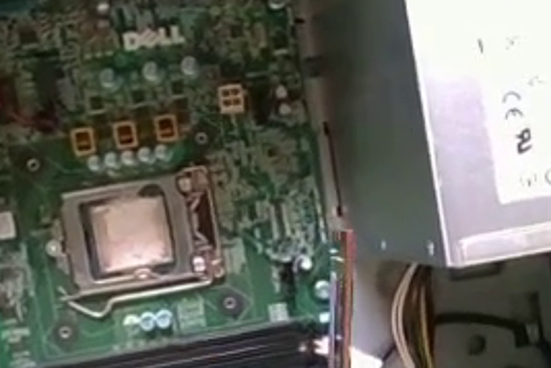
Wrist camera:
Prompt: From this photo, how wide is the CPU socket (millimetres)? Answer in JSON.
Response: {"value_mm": 65}

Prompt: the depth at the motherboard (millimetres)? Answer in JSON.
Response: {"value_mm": 363}

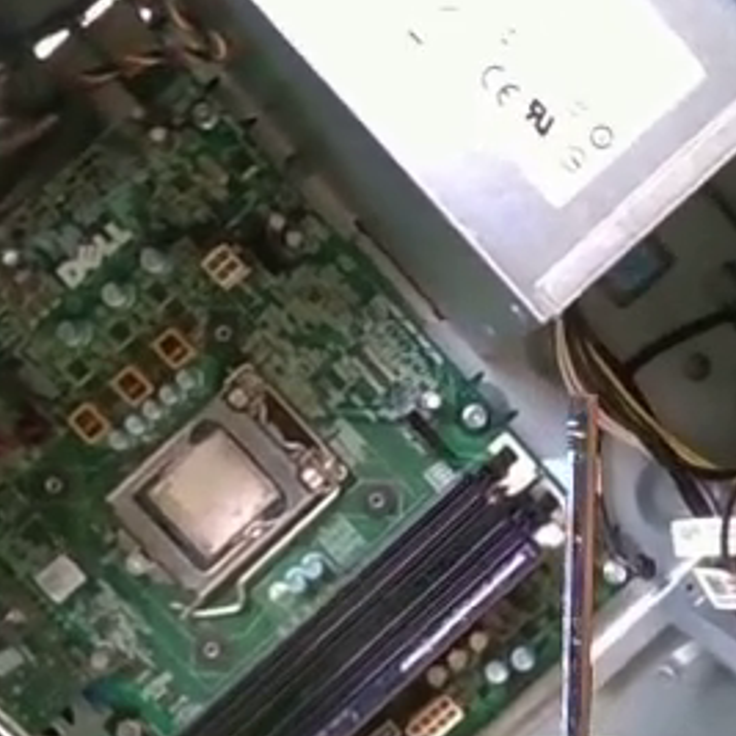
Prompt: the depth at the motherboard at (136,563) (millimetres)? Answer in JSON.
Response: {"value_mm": 361}

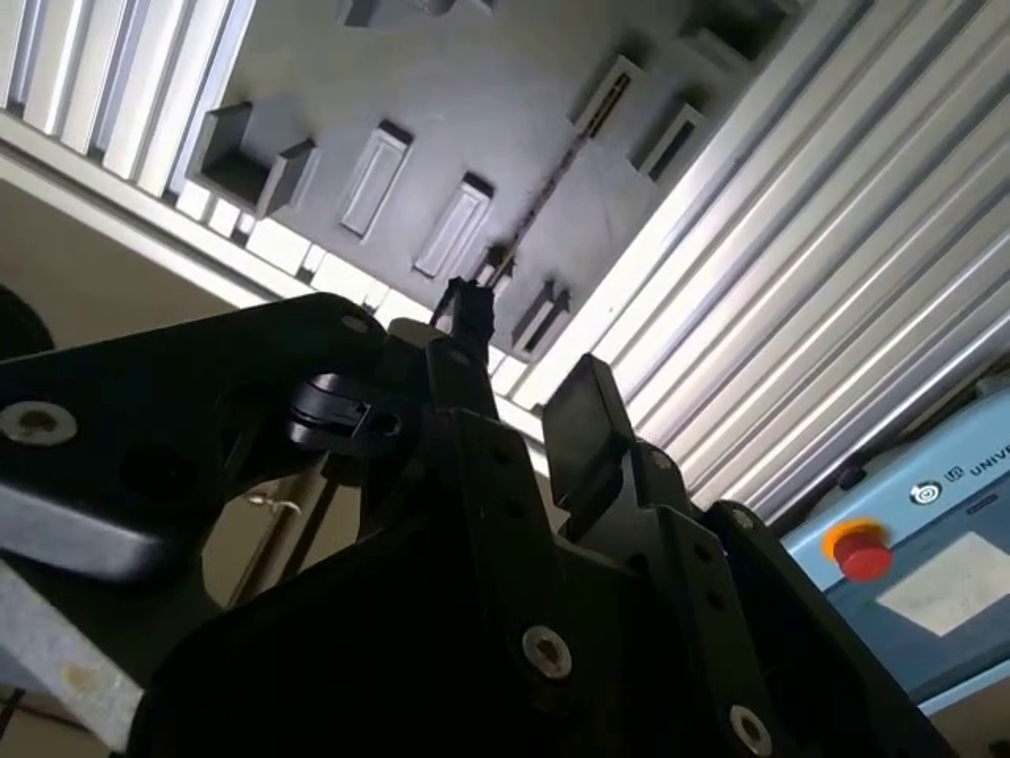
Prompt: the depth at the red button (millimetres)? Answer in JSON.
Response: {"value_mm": 354}

